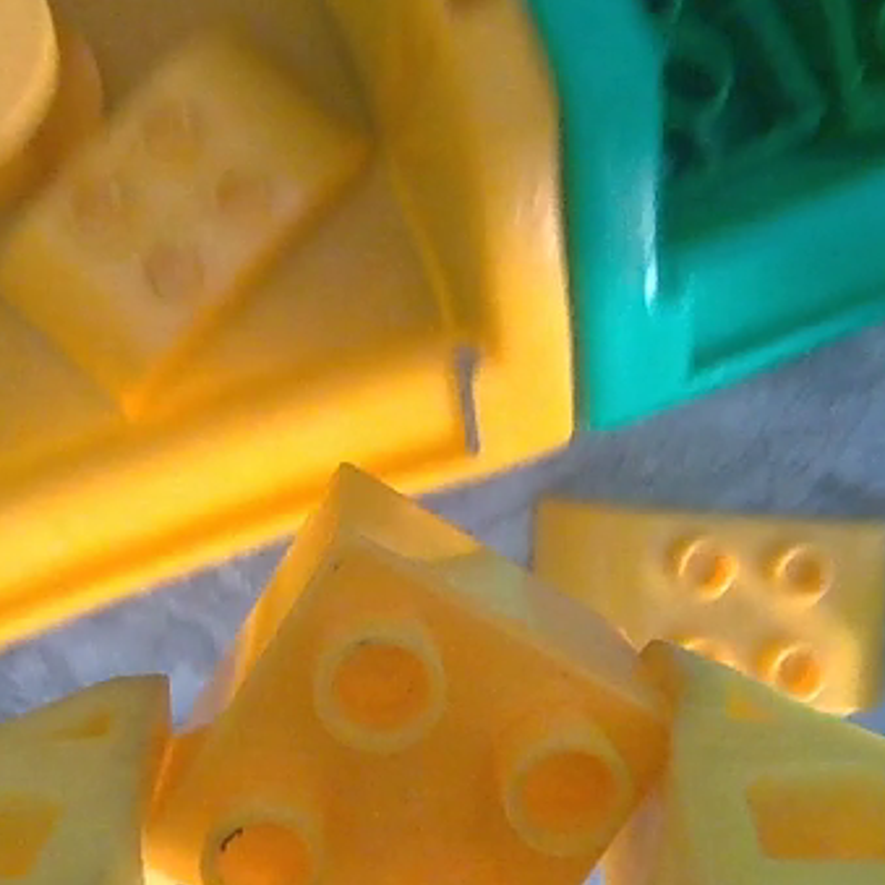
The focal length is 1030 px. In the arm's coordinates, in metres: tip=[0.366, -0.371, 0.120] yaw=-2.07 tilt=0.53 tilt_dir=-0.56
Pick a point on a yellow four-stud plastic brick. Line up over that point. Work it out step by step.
Yellow four-stud plastic brick: pixel (400, 753)
Where the gripper would land: (387, 734)
Gap right in the picture ~ 0.001 m
Gap up in the picture ~ 0.003 m
Picture right, in the arm's axes = (cos(yaw), sin(yaw)) = (cos(-2.07), sin(-2.07)) = (-0.479, -0.878)
Picture up, in the arm's axes = (-sin(yaw), cos(yaw)) = (0.878, -0.479)
Move = gap right * picture right + gap up * picture up = 0.001 * (-0.479, -0.878) + 0.003 * (0.878, -0.479) = (0.002, -0.002) m
New position = tip + move = (0.366, -0.371) + (0.002, -0.002) = (0.368, -0.373) m
Length of the move = sqrt(0.002**2 + (-0.002)**2) = 0.003 m
Lined up already (within 0.02 m)? 0.003 < 0.02, so yes
